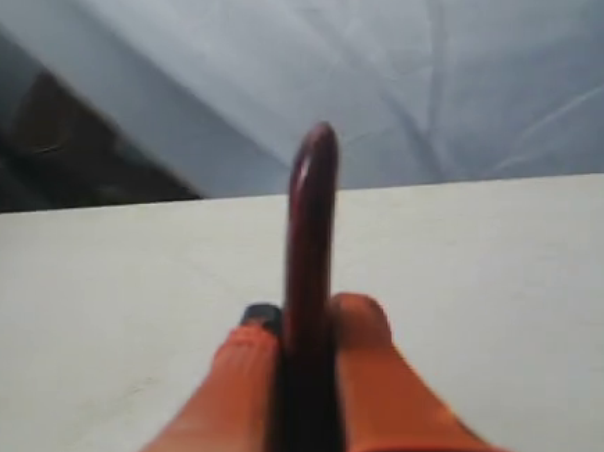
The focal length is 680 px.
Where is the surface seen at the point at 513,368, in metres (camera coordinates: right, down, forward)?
(0.115, 0.077, 0.382)

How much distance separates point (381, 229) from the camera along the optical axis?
500mm

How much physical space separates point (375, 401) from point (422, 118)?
22.67 inches

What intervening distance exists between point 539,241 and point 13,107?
2.515 feet

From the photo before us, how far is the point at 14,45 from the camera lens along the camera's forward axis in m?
0.798

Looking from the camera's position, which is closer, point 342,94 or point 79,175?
point 342,94

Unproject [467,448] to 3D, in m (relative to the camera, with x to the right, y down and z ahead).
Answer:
(0.017, 0.023, 0.075)

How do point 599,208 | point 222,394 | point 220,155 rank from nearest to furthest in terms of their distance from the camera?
point 222,394 < point 599,208 < point 220,155

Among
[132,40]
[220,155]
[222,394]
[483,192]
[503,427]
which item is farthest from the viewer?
[220,155]

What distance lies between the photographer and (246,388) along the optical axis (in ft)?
0.294

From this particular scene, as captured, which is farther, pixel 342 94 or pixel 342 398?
pixel 342 94

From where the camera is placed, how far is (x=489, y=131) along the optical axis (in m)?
0.620

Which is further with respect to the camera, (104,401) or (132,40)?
(132,40)

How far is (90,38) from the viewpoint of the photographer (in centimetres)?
72.6

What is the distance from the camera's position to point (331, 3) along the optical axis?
0.559 meters

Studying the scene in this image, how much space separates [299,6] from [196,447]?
0.541 meters

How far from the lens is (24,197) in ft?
3.497

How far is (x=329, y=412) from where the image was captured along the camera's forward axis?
101 millimetres

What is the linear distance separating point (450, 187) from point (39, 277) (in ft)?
1.461

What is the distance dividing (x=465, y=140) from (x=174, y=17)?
0.993 ft

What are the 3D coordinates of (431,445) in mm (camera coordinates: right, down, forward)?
(14, 23, 76)

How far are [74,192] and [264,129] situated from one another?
1.225ft

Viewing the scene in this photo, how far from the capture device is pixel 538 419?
35.8 cm
